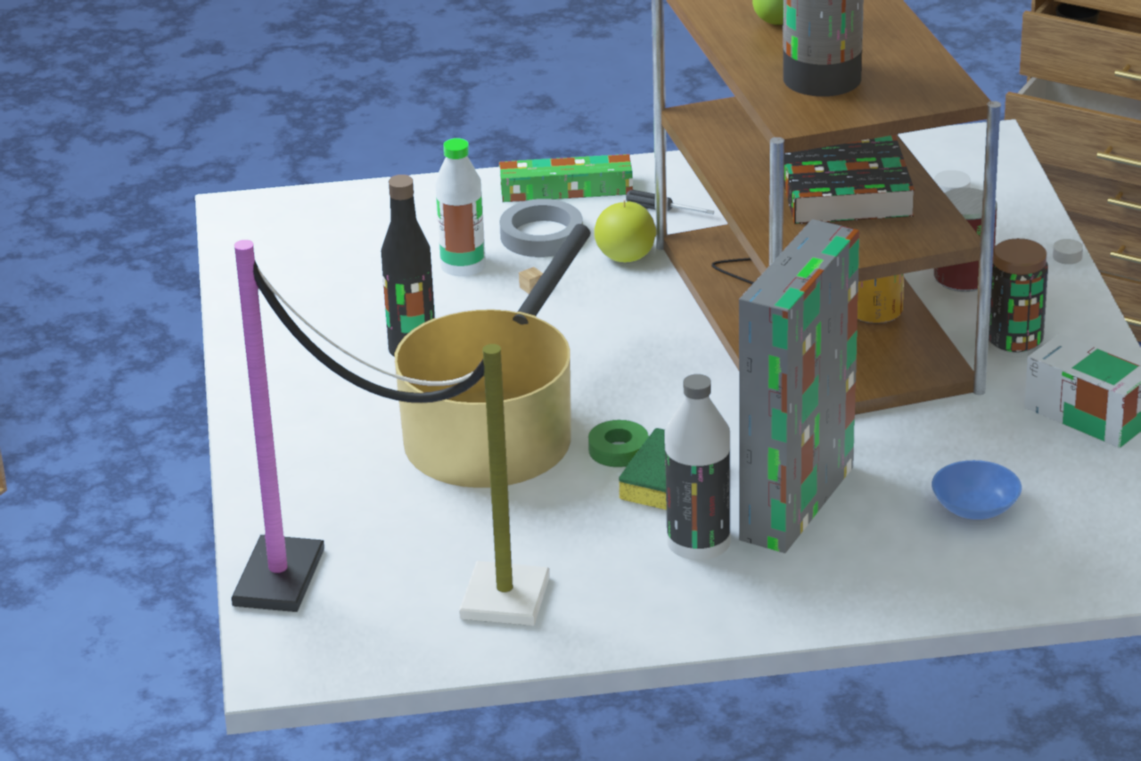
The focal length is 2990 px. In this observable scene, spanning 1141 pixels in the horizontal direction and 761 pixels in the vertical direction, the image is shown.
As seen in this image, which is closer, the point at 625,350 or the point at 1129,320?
the point at 625,350

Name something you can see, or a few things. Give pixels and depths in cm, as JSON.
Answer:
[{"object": "bottle", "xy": [460, 213], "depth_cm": 369.7}]

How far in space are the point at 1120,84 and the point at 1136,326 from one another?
489mm

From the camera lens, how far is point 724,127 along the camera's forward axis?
363.7cm

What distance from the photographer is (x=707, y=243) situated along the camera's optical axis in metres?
3.761

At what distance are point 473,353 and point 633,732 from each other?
41.09 inches

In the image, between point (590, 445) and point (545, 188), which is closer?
point (590, 445)

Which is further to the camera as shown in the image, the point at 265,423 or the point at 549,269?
the point at 549,269

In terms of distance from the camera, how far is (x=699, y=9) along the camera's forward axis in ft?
11.497

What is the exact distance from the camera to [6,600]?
4.670 m

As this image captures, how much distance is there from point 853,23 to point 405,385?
0.638m

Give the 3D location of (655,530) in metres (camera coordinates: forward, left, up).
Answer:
(3.283, -0.094, -0.165)

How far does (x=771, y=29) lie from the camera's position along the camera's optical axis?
3.454 metres

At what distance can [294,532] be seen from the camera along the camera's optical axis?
330.1 cm

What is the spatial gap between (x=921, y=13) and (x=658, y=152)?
8.826 ft

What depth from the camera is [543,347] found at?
3454 mm

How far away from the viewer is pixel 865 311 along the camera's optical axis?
3.580 m

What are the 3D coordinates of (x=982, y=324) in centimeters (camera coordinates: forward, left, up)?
(343.4, -47.4, 6.4)
